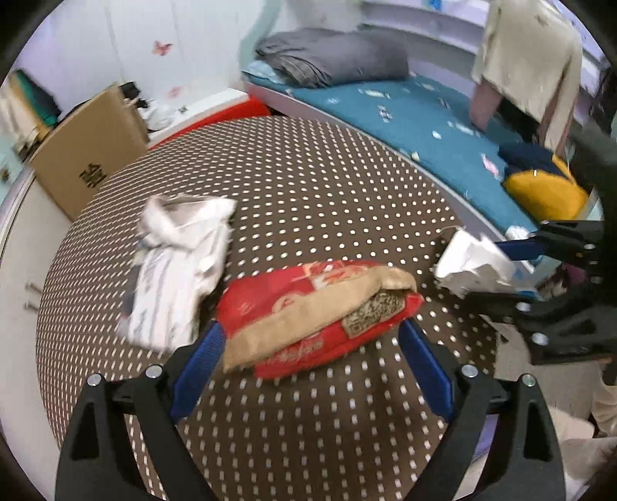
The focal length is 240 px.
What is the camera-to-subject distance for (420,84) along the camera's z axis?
3.822 ft

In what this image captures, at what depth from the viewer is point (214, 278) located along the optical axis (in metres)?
0.15

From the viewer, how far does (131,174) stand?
0.27 m

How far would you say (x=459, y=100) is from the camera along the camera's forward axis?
104.6 cm

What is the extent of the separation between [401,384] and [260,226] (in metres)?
0.17

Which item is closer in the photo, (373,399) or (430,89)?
(373,399)

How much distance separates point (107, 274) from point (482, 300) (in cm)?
33.6

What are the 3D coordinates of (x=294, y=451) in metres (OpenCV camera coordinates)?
(-0.010, 0.123, 0.112)

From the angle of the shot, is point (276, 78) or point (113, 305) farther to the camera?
point (276, 78)

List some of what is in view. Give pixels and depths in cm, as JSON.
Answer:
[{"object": "newspaper", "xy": [181, 269], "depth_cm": 15.3}]

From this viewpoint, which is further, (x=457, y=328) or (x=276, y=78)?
(x=276, y=78)

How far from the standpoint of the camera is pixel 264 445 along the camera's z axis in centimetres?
11.5

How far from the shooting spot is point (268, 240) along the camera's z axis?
0.634 ft

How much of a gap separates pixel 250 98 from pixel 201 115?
12.31 inches

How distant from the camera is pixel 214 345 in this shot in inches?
3.74

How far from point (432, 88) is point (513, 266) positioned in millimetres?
1681

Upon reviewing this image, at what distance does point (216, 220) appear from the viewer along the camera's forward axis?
0.613 ft

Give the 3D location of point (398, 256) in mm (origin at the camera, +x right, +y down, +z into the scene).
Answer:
(70, -1, 180)
